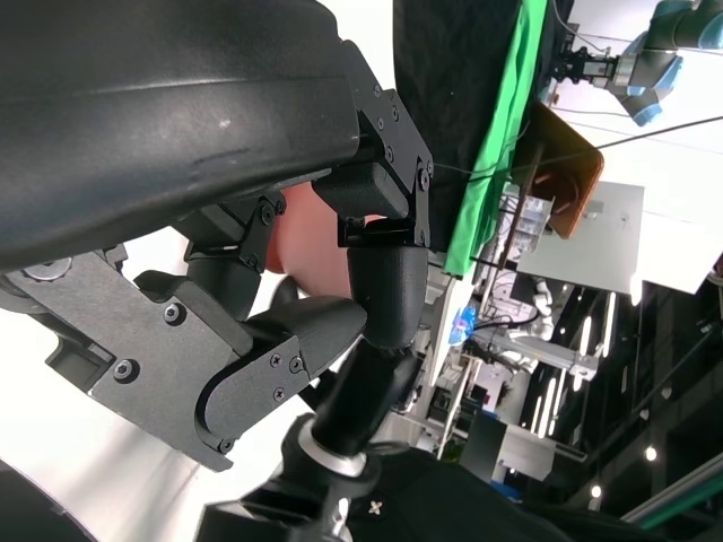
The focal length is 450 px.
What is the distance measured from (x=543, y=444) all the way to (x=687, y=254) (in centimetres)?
389.5

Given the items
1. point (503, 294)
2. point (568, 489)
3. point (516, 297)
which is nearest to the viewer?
point (516, 297)

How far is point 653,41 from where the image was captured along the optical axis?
3.381 feet

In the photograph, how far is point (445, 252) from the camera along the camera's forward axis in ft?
3.740

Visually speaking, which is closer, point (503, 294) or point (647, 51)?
point (647, 51)

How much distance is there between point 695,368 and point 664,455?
0.757 m

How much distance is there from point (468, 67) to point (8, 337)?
0.839 meters

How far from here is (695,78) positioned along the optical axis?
157.4 centimetres

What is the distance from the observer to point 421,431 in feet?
14.576

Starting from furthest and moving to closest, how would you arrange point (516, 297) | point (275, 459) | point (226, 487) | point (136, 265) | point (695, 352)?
1. point (695, 352)
2. point (516, 297)
3. point (275, 459)
4. point (226, 487)
5. point (136, 265)

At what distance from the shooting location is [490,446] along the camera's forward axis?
345.6cm

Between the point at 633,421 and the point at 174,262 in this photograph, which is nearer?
the point at 174,262

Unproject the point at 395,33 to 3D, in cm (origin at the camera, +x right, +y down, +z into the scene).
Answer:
(5.3, -44.6, 83.4)

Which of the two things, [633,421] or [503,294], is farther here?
[633,421]

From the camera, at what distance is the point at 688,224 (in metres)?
1.982

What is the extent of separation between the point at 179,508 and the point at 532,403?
5.660 metres

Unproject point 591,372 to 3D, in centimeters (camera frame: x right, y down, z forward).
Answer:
(122.3, 55.3, 243.2)

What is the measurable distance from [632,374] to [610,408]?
48.8 centimetres

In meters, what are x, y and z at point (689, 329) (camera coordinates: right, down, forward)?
(2.897, 0.524, 3.988)

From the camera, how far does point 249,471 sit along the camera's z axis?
1.718ft

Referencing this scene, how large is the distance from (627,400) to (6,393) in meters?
5.462

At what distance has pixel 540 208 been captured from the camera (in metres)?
1.007

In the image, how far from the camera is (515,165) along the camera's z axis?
118.1 centimetres
